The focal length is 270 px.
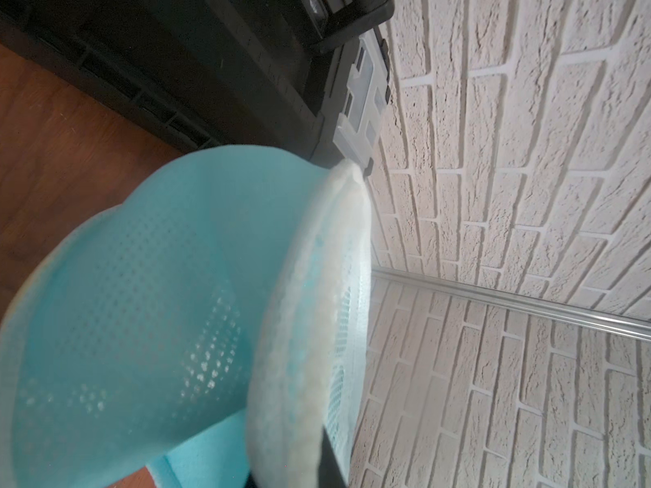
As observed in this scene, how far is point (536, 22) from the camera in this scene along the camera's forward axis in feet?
1.135

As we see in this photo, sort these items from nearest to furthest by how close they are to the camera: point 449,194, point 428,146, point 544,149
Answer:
point 544,149 < point 428,146 < point 449,194

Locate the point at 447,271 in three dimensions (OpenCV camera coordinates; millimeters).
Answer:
(339, 75, 819)

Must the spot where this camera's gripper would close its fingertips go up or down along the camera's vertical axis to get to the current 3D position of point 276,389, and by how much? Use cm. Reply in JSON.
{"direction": "up", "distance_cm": 1.9}

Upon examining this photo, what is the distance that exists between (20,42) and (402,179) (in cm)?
57.8

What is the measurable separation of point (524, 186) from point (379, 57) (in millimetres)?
361

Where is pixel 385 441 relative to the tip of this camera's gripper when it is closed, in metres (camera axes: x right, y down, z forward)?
(0.162, 0.427, 0.627)

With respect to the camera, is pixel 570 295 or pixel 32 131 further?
pixel 570 295

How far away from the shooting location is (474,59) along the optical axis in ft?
1.306

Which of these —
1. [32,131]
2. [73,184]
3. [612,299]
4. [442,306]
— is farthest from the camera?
[442,306]

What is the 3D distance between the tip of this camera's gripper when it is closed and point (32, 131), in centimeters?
29.6

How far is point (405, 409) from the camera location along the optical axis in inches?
29.28

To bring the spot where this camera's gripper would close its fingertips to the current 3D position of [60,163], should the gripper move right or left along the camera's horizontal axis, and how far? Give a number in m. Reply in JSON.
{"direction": "left", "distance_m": 0.228}

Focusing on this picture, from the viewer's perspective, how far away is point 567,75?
371 mm

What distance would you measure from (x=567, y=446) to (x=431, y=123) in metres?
0.686

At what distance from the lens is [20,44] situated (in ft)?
0.562

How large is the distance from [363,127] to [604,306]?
0.739m

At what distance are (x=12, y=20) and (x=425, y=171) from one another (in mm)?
575

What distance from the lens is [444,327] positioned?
818 millimetres

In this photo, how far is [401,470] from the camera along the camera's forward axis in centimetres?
68.1

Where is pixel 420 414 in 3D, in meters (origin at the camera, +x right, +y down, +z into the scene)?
(0.239, 0.414, 0.729)

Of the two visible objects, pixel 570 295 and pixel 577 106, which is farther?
pixel 570 295

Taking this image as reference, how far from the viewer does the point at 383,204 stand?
0.695 m

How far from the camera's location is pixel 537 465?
24.43 inches

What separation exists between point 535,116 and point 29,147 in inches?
23.07

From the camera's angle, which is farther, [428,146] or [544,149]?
[428,146]

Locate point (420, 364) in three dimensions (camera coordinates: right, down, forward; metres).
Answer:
(0.258, 0.315, 0.787)
